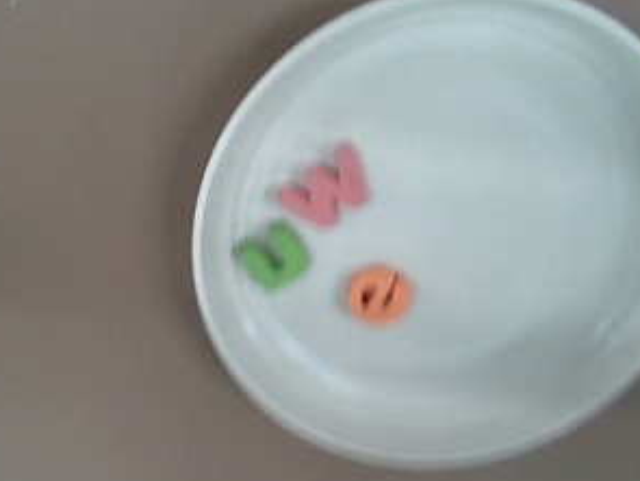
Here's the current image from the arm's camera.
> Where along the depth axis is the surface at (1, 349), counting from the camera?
14.2 inches
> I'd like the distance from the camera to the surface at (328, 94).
12.6 inches
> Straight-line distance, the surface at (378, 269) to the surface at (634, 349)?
4.4 inches
